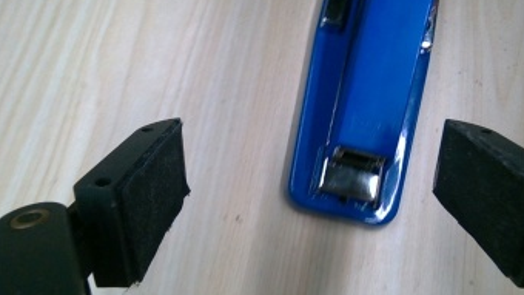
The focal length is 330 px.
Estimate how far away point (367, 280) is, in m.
0.142
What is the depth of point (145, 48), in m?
0.170
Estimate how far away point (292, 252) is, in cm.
14.4
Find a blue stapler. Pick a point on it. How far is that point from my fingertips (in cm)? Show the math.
Where the fingertips would meet: at (318, 158), depth ~ 11.2 cm
Blue stapler: at (373, 40), depth ~ 12.2 cm
Ahead = object depth - fingertip depth = 12.2 - 11.2 = 1.0 cm
Right of the fingertips ~ 2.1 cm
Down from the fingertips ~ -4.2 cm
Total distance = sqrt(ahead**2 + right**2 + down**2) = sqrt(1.0**2 + 2.1**2 + (-4.2)**2) = 4.8 cm
